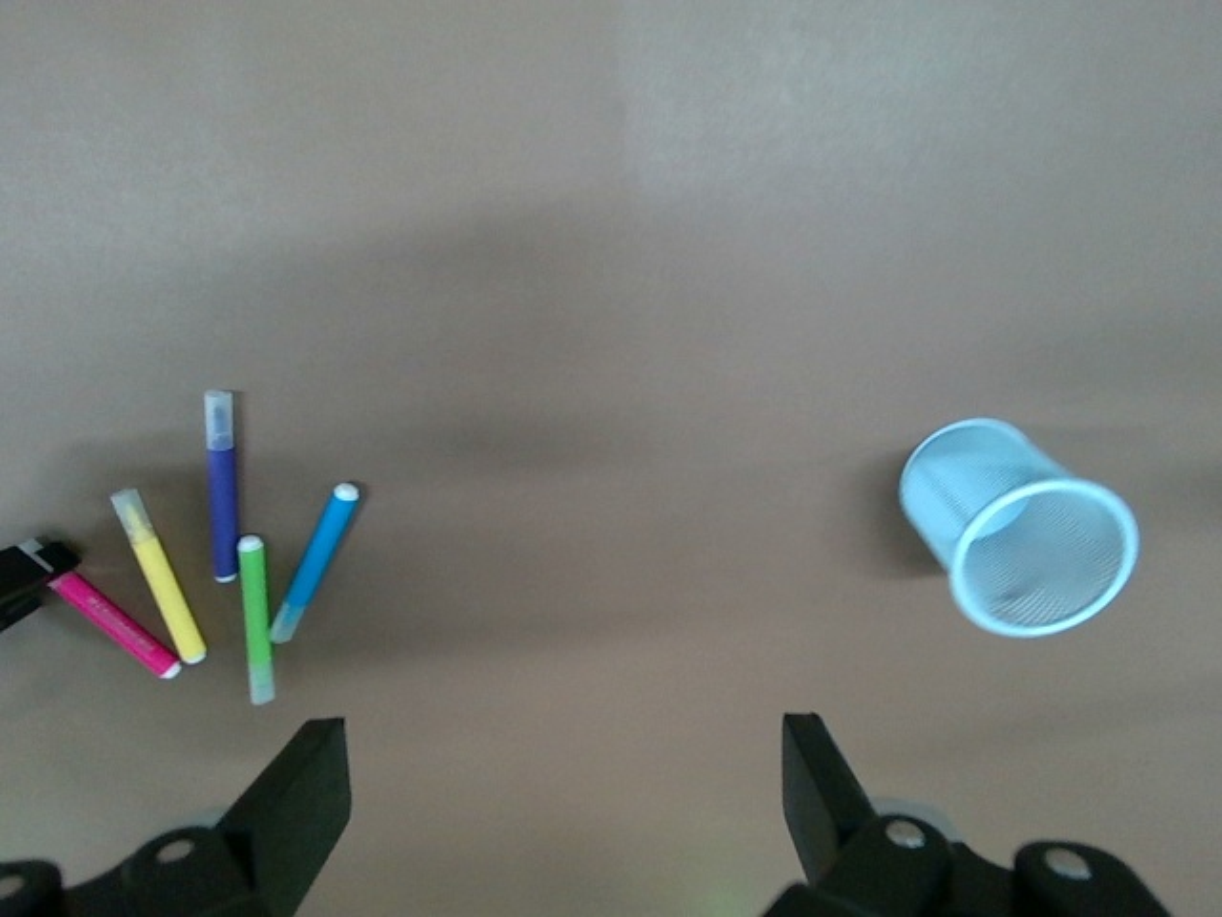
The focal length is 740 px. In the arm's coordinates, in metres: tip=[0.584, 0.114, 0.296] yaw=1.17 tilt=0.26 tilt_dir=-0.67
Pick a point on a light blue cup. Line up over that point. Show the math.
Light blue cup: pixel (1033, 543)
Where the gripper would land: (626, 383)
Gap right in the picture: about 0.241 m
Gap up in the picture: about -0.086 m
Picture right, in the arm's axes = (cos(yaw), sin(yaw)) = (cos(1.17), sin(1.17)) = (0.390, 0.921)
Picture up, in the arm's axes = (-sin(yaw), cos(yaw)) = (-0.921, 0.390)
Move = gap right * picture right + gap up * picture up = 0.241 * (0.390, 0.921) + (-0.086) * (-0.921, 0.390) = (0.173, 0.188) m
New position = tip + move = (0.584, 0.114) + (0.173, 0.188) = (0.757, 0.302) m
Length of the move = sqrt(0.173^2 + 0.188^2) = 0.255 m
Lined up to begin with (within 0.02 m)? 0.255 >= 0.02, so no
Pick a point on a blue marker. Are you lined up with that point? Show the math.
Blue marker: pixel (340, 505)
Where the gripper would land: (626, 383)
Gap right in the picture: about -0.180 m
Gap up in the picture: about -0.076 m
Picture right, in the arm's axes = (cos(yaw), sin(yaw)) = (cos(1.17), sin(1.17)) = (0.390, 0.921)
Picture up, in the arm's axes = (-sin(yaw), cos(yaw)) = (-0.921, 0.390)
Move = gap right * picture right + gap up * picture up = -0.180 * (0.390, 0.921) + (-0.076) * (-0.921, 0.390) = (0.000, -0.195) m
New position = tip + move = (0.584, 0.114) + (0.000, -0.195) = (0.584, -0.081) m
Length of the move = sqrt(0.000^2 + (-0.195)^2) = 0.195 m
Lined up (within 0.02 m)? 0.195 >= 0.02, so no
